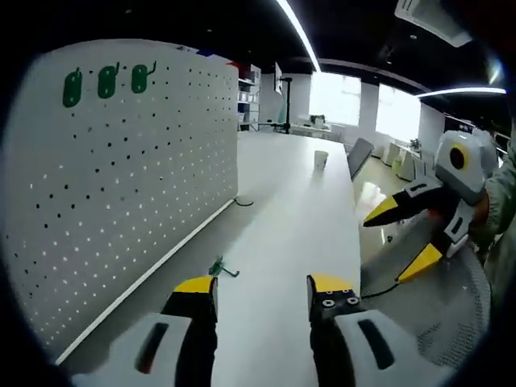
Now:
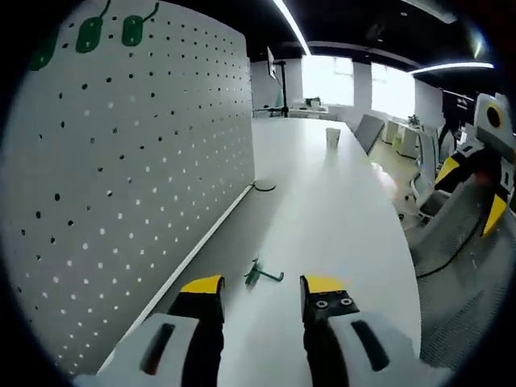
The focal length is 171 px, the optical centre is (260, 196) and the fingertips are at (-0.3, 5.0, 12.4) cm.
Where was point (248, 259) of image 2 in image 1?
[215, 258]
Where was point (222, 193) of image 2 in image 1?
[204, 204]
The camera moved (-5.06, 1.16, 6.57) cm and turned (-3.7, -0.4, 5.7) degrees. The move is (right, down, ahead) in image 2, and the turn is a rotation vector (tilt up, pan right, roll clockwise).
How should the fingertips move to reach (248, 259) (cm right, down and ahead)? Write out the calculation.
Same point in image 1: (215, 258)
Lens distortion: too large to triangulate
Depth ≈ 23.4 cm
Right of the camera ≈ -1.8 cm
Down from the camera ≈ 9.0 cm
From the fingertips = (right, down, depth) - fingertips = (-1.8, 9.0, 23.4) - (-0.3, 5.0, 12.4) = (-1.5, 4.0, 11.0) cm
Would closing now pinch that exact spot? no
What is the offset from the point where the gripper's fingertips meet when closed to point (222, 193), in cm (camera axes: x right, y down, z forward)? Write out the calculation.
Same point in image 1: (204, 204)
Lens distortion: too large to triangulate
Depth ≈ 30.0 cm
Right of the camera ≈ -6.9 cm
Down from the camera ≈ -0.7 cm
From the fingertips = (right, down, depth) - fingertips = (-6.9, -0.7, 30.0) - (-0.3, 5.0, 12.4) = (-6.6, -5.7, 17.6) cm
Would closing now pinch that exact spot? no
